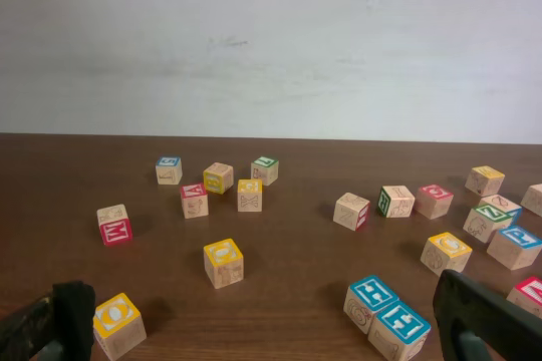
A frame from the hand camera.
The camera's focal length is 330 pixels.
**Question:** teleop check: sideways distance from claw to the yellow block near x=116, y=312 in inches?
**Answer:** left 4.2 in

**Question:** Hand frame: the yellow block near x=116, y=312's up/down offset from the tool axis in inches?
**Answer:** down 5.1 in

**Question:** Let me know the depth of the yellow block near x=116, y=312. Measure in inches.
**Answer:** 10.0 in

